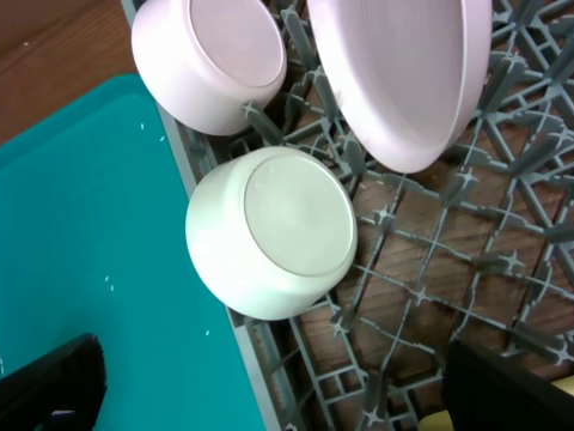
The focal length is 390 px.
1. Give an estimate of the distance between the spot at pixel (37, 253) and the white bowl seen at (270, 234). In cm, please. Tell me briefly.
They're about 33.0 cm apart.
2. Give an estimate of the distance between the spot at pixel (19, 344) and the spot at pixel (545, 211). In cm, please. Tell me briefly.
They're about 51.5 cm apart.
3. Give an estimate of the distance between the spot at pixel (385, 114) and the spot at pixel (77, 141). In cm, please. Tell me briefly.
They're about 33.8 cm apart.
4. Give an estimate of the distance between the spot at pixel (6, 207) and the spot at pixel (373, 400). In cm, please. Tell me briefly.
They're about 44.5 cm apart.
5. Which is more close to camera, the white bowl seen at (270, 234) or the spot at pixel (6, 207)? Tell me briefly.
Going with the white bowl seen at (270, 234).
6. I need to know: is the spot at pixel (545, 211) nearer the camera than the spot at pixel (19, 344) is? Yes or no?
Yes.
